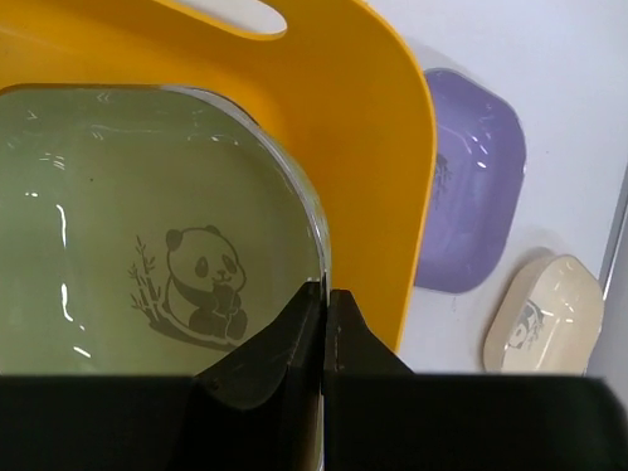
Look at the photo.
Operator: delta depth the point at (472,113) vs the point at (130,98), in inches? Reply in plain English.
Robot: The range offset of the point at (472,113) beyond the point at (130,98) is 7.3 in.
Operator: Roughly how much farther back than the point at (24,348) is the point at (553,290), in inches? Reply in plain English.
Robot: How much farther the point at (553,290) is than the point at (24,348) from the camera: 11.2 in.
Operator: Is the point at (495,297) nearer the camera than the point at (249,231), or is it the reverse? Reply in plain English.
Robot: Of the point at (249,231) and the point at (495,297), the one nearer the lens is the point at (249,231).
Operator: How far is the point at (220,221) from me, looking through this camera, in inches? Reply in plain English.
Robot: Judging by eye, the point at (220,221) is 6.5 in from the camera.
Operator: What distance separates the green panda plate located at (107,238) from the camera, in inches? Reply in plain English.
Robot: From the lens, the green panda plate located at (107,238) is about 7.2 in away.
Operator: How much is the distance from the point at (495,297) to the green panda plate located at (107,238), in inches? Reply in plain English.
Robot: The straight-line distance between the point at (495,297) and the green panda plate located at (107,238) is 13.8 in.
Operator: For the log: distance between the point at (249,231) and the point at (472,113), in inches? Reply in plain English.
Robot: Measured in 3D, the distance from the point at (249,231) to the point at (472,113) is 10.0 in.
